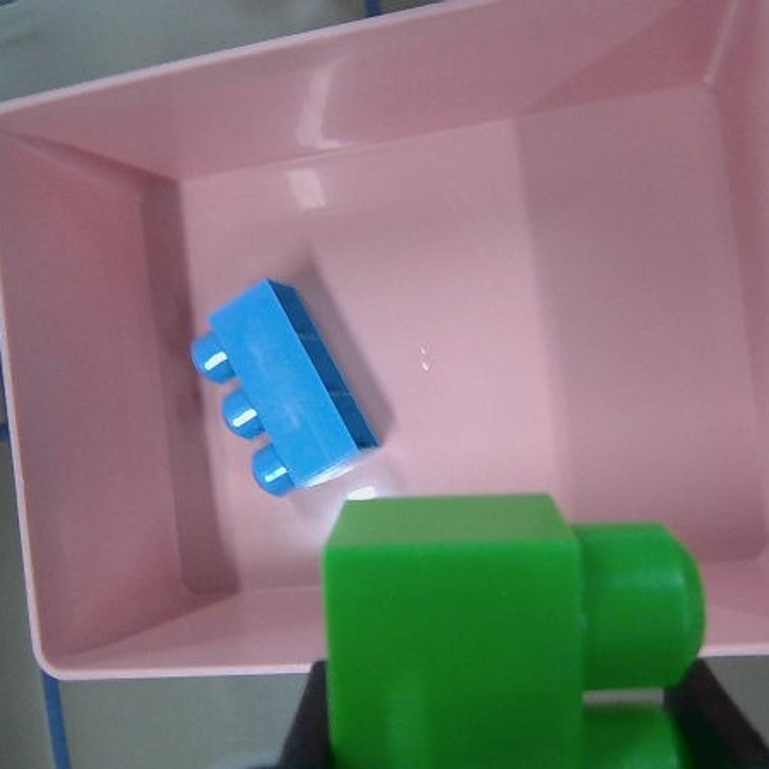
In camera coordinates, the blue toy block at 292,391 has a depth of 376 millimeters.
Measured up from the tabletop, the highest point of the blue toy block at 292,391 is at 36 millimeters.
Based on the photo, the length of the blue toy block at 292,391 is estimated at 96 millimeters.
